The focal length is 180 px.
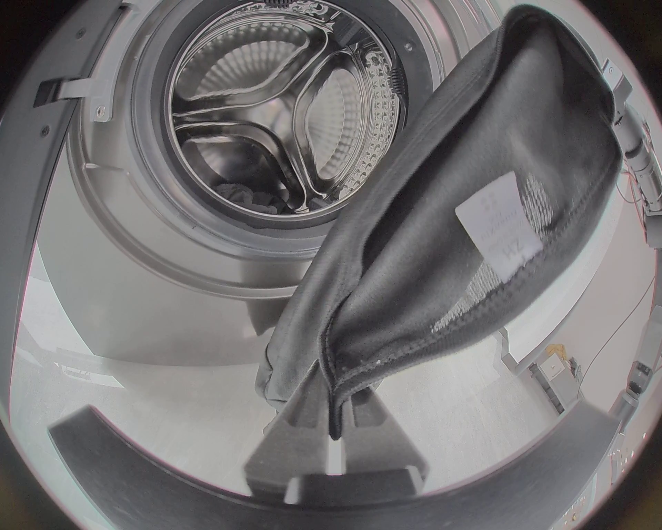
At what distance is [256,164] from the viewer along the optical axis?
37.1 cm

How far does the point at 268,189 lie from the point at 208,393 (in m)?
0.473

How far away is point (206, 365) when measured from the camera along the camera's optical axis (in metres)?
0.287

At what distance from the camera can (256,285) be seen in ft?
0.724

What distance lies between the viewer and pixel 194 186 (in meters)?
0.160

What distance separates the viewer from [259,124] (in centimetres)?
30.6

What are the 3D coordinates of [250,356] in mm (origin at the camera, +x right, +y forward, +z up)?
(-164, 322, -187)

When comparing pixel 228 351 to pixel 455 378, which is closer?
pixel 228 351

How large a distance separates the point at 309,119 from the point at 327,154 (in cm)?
10.9

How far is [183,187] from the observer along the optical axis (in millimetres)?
126

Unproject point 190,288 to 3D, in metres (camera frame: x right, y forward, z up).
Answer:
(-0.161, 0.173, -0.028)

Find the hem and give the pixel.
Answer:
[356, 258]

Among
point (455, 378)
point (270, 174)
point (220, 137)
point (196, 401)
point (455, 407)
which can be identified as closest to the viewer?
point (196, 401)

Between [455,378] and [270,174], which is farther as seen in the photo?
[455,378]

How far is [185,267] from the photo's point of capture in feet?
0.528

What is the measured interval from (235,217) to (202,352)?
0.801 feet

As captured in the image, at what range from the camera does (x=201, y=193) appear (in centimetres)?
16.8

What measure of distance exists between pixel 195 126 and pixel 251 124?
0.410 ft
